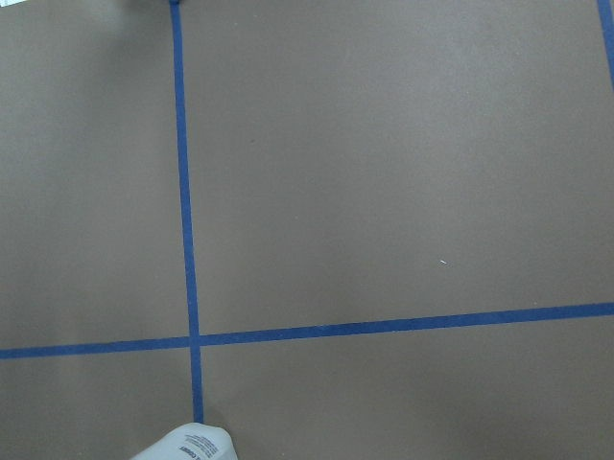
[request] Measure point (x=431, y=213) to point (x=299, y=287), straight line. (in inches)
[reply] 5.4
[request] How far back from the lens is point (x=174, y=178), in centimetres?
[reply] 45.1
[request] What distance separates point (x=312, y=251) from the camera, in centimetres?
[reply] 41.1
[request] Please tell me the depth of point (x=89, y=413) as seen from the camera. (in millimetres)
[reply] 438
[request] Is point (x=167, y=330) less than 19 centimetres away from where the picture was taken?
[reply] No
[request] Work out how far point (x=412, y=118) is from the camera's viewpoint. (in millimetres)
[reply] 407
